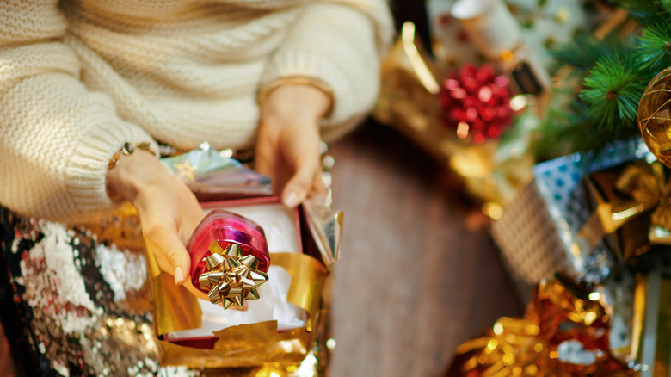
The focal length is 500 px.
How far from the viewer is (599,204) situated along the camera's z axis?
792mm

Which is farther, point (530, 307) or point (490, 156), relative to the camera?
point (490, 156)

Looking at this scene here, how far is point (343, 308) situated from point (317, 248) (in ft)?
1.88

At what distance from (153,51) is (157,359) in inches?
14.6

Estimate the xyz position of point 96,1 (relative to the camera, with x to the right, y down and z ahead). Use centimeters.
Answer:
(-28, -22, 58)

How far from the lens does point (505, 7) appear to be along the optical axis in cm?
101

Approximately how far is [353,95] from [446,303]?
0.59 meters

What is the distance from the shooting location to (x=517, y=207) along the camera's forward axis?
1.01 m

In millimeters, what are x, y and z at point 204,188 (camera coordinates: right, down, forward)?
(-152, 0, 576)

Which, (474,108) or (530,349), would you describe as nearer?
(530,349)

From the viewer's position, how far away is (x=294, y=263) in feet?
1.71

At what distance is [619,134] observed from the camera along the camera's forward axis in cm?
73

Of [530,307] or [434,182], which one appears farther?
[434,182]

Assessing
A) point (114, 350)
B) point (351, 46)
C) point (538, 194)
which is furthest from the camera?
point (538, 194)

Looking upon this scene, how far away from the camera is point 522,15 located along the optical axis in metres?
1.07

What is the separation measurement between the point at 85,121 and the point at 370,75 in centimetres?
41

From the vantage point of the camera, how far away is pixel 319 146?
25.9 inches

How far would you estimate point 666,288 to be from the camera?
30.5 inches

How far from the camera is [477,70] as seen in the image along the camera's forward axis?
111cm

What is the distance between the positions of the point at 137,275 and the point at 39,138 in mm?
186

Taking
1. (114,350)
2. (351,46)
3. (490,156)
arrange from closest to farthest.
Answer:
(114,350), (351,46), (490,156)

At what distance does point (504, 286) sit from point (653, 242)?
45 centimetres

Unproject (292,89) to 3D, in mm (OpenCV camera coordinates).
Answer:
(-60, -140, 707)
